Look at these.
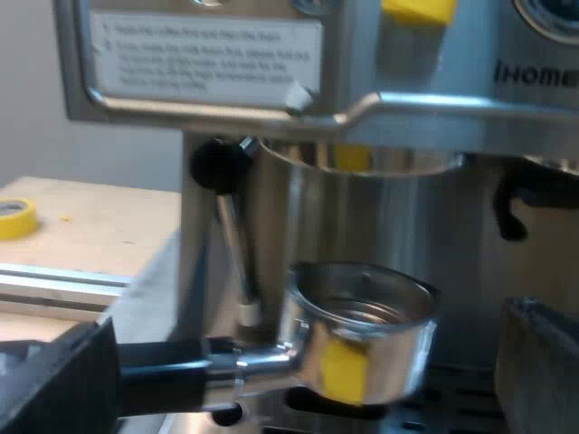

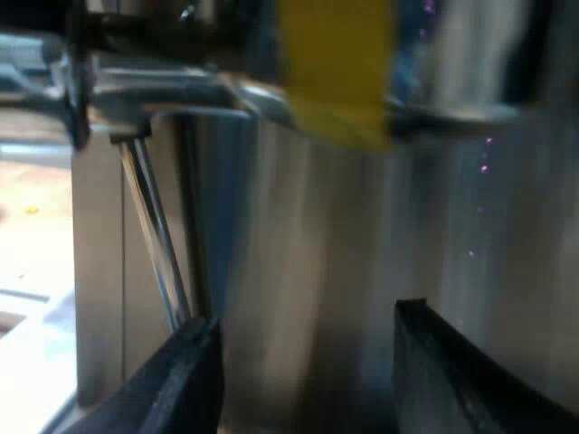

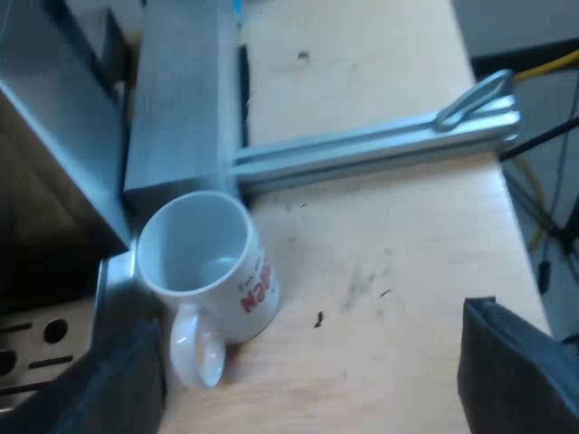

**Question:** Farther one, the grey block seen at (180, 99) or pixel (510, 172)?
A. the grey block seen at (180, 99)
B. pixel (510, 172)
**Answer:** B.

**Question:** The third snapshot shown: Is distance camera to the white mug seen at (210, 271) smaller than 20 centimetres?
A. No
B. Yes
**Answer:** A.

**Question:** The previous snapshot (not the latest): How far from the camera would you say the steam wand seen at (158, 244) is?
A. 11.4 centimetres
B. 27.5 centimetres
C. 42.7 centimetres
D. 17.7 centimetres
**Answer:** D.

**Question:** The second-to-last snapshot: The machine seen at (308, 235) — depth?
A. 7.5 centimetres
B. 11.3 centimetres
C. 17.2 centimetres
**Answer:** C.

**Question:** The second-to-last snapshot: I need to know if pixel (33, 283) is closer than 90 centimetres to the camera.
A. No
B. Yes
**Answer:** B.

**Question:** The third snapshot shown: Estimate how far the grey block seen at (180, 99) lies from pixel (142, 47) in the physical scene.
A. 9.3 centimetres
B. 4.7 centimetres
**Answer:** A.

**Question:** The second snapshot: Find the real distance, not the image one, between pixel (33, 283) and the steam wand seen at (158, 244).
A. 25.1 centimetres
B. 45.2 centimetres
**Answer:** A.

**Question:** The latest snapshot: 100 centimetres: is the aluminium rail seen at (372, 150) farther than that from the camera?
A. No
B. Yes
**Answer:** A.

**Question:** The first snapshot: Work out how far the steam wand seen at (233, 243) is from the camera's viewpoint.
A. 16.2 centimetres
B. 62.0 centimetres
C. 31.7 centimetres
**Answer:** C.

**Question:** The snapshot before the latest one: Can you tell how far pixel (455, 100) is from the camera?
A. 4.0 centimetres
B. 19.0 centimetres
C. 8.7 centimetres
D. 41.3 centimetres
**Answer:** C.

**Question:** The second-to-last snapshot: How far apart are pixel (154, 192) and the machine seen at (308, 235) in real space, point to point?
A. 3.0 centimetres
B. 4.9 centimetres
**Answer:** B.

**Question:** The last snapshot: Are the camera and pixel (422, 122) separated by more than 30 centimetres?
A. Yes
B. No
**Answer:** A.

